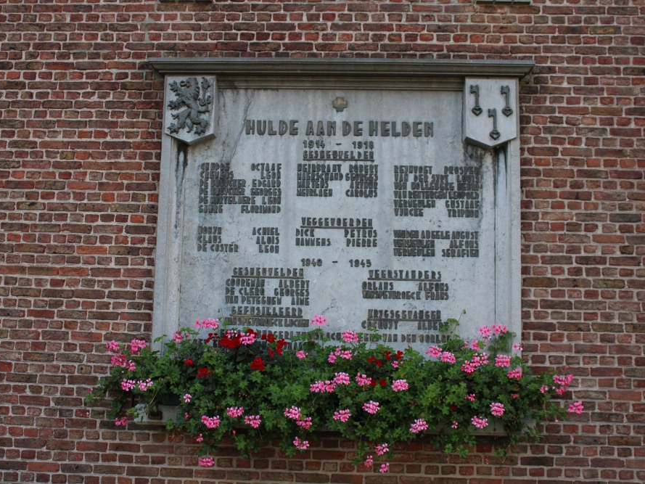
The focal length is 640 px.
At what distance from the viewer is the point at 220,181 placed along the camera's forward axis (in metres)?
4.92

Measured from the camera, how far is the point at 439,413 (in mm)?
4339

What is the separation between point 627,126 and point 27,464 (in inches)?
205

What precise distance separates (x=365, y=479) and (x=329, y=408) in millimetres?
677

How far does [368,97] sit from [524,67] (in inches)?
47.1

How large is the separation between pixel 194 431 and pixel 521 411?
2.24m

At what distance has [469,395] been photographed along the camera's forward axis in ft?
14.3

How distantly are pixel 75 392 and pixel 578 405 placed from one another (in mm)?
3642

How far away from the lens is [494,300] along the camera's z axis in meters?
4.77

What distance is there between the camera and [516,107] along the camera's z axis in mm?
4886

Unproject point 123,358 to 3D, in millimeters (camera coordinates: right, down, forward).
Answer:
(-1441, 841, 4620)

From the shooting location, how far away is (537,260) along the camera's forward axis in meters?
4.85

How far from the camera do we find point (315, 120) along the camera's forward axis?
4996 mm

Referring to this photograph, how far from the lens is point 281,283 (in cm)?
482

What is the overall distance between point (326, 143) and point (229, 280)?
1292 mm

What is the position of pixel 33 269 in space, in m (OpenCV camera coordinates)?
(-2.24, 0.21, 4.91)

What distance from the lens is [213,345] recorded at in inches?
182

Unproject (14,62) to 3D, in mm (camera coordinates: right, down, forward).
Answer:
(-2486, -1449, 5137)
